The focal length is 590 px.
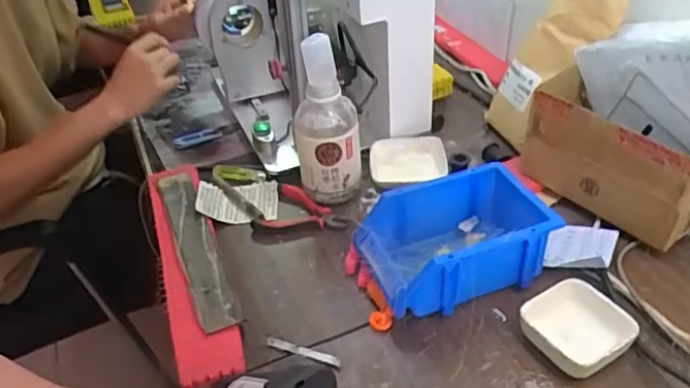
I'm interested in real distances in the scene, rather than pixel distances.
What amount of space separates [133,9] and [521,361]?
3.518 ft

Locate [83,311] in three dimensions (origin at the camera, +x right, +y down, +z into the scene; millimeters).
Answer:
(-413, 185, 930)

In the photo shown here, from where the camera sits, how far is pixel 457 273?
569 millimetres

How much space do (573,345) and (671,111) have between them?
11.57 inches

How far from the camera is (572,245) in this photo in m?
0.664

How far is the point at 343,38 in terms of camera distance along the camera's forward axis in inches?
33.21

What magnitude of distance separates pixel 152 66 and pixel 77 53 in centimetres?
27.4

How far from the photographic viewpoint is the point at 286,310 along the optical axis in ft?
2.035

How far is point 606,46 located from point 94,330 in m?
0.848

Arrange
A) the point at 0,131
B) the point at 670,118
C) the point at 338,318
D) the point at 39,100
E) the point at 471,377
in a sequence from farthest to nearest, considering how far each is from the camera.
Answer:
the point at 39,100
the point at 0,131
the point at 670,118
the point at 338,318
the point at 471,377

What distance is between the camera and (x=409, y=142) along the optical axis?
818mm

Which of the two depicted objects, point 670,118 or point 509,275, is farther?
point 670,118

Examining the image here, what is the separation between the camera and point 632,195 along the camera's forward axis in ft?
2.102

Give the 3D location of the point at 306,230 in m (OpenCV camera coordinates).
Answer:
(-0.047, 0.045, 0.715)

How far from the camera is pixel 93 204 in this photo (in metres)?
0.949

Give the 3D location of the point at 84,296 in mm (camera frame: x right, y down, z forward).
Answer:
(-406, 160, 918)

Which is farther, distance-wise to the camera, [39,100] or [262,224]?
[39,100]

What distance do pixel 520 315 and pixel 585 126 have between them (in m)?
0.229

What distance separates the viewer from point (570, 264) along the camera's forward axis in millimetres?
631

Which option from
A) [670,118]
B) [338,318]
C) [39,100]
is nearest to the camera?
[338,318]

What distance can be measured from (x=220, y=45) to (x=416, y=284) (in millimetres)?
490

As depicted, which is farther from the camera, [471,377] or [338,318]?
[338,318]

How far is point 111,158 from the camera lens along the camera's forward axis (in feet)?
3.395
